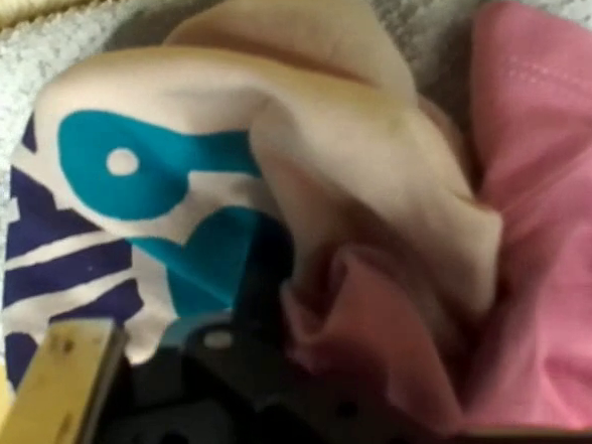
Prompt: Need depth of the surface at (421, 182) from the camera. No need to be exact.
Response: Approximately 13 cm.

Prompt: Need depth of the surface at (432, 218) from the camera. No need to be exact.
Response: Approximately 14 cm.

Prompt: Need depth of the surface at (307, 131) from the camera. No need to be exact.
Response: Approximately 14 cm.

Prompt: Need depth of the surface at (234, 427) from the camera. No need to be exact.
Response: Approximately 11 cm.

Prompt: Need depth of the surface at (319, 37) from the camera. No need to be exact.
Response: Approximately 15 cm.

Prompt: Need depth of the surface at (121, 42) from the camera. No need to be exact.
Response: Approximately 18 cm.

